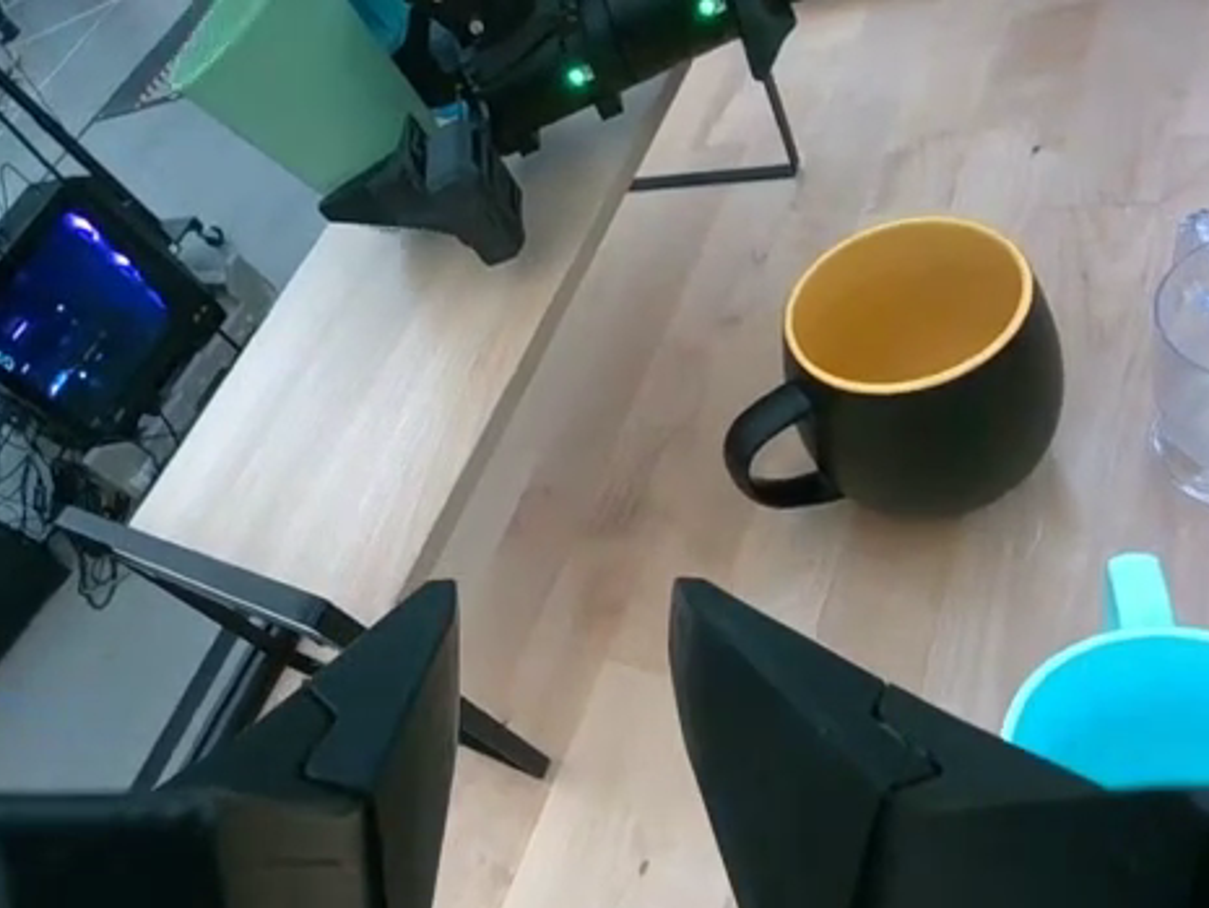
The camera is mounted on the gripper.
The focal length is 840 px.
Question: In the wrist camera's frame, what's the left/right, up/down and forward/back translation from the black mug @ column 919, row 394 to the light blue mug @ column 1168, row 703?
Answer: Right 2.2 inches; down 3.9 inches; back 1.7 inches

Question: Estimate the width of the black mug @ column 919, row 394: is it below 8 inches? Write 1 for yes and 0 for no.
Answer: 1

